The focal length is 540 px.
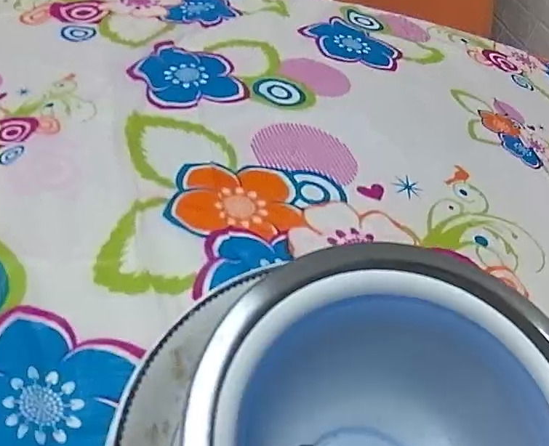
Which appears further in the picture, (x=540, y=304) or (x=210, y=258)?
(x=540, y=304)

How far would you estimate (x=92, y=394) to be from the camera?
191 mm

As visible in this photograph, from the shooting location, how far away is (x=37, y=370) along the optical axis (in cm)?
19.1

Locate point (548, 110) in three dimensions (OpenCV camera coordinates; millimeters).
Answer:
(275, -126, 495)

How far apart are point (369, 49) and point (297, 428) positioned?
38.4cm

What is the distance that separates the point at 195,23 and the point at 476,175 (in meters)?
0.245

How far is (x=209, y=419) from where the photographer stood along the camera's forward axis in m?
0.123

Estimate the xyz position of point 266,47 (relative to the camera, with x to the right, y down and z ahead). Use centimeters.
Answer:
(-0.6, -14.1, 41.7)

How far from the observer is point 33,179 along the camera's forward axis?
0.261 metres

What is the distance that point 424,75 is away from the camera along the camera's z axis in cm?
45.6

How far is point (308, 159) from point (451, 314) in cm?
17.9

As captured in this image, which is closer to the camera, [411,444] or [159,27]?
[411,444]

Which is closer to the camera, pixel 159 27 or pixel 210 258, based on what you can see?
pixel 210 258

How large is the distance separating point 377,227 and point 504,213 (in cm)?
10.8

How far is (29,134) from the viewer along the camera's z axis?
0.284 m

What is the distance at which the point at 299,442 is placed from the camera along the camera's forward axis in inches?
6.02

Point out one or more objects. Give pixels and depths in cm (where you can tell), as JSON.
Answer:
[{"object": "plate", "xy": [152, 419]}, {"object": "flowered worktop", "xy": [32, 150], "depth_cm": 27.6}, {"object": "blue bowl", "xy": [403, 397], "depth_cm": 17.1}, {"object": "white bowl", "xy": [395, 285], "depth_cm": 16.0}]

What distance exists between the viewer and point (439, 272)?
6.51 inches
